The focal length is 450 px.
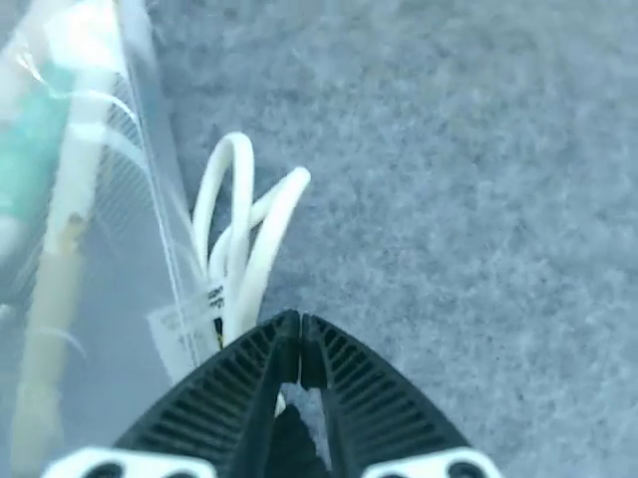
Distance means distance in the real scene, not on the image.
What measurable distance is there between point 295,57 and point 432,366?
0.120m

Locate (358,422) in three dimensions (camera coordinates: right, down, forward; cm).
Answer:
(0.5, 3.5, 8.7)

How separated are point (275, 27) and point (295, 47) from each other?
12mm

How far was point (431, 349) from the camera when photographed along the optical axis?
0.143 meters

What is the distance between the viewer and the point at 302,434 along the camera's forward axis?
13.3 cm

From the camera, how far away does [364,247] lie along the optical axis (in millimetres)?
151

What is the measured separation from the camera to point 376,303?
14.7cm

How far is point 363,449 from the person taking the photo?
81 millimetres

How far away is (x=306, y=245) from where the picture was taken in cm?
15.2

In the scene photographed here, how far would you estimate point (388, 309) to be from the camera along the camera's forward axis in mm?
146

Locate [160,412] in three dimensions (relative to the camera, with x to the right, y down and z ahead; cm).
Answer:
(-3.3, 3.3, 8.7)

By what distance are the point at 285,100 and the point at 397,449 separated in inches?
4.93

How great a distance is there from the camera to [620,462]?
0.134 metres

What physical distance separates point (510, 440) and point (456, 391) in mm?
21

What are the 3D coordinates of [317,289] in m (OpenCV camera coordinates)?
(-0.004, 0.017, 0.149)

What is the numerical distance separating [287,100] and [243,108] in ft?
0.053

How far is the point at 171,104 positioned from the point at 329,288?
0.090 meters

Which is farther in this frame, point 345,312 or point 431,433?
point 345,312

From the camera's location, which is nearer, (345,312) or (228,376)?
(228,376)

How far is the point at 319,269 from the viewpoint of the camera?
15.0 centimetres
